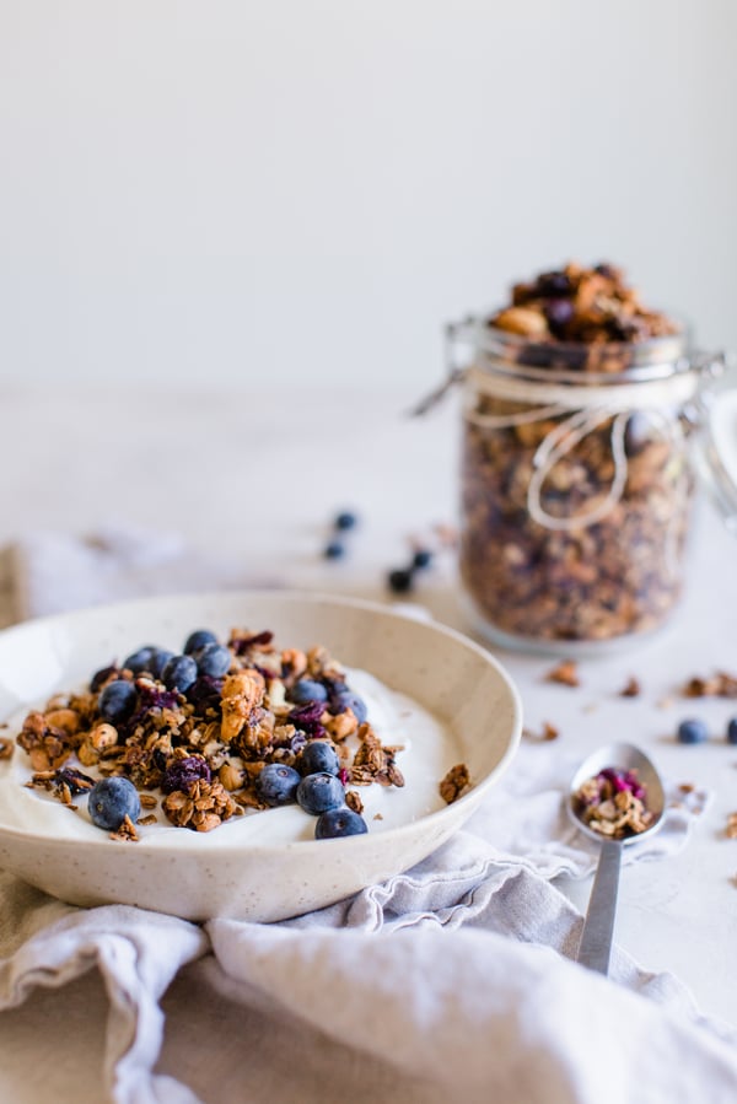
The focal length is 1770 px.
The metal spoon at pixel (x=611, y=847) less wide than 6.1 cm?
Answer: yes
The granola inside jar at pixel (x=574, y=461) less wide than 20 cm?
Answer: yes
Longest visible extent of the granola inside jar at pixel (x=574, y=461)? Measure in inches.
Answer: Probably 6.0 in.
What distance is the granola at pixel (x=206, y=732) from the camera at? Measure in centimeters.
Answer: Roughly 56.3 cm.
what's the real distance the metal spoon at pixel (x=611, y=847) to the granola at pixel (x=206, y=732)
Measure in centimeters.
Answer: I'd say 14.1 cm.
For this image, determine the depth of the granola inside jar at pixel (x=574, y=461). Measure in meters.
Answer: The camera is 0.709 m from the granola inside jar at pixel (x=574, y=461).
